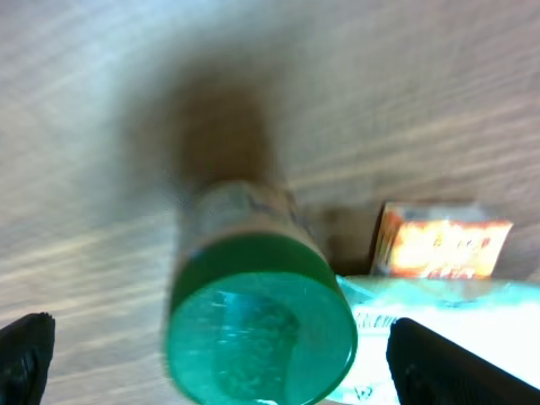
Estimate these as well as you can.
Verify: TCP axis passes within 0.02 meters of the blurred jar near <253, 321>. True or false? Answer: true
